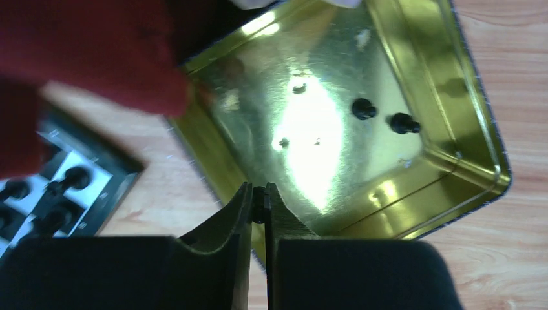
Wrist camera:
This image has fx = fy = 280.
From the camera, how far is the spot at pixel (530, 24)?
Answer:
approximately 20.3 cm
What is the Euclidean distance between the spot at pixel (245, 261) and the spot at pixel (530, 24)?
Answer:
approximately 26.6 cm
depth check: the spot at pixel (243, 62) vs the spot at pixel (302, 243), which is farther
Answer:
the spot at pixel (243, 62)
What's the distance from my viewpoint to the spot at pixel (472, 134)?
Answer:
approximately 19.1 cm
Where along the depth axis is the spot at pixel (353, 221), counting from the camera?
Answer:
approximately 23.4 cm
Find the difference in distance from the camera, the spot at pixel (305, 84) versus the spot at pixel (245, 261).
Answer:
approximately 13.1 cm
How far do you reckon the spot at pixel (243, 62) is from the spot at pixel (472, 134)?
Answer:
approximately 16.7 cm
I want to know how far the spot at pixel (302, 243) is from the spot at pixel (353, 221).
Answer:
approximately 21.6 cm
